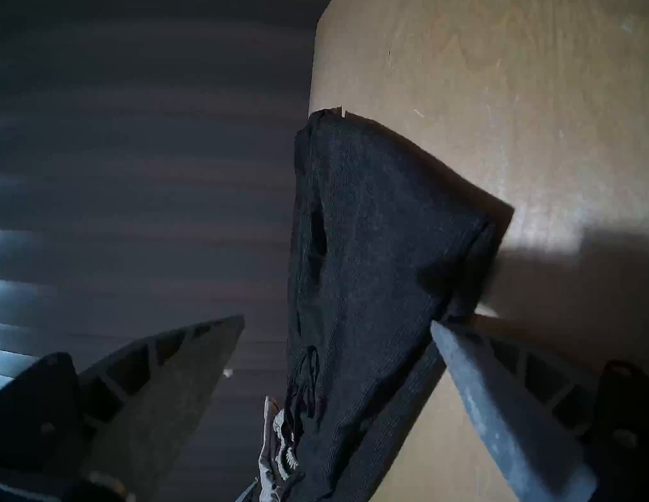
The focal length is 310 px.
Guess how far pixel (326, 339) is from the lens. 31.7 centimeters.
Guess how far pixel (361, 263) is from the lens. 22.2 centimeters.
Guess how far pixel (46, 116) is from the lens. 88.6 centimeters.
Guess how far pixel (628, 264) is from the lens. 5.8 centimeters.
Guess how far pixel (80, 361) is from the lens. 128.7 centimeters.
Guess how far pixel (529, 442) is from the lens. 5.6 centimeters.
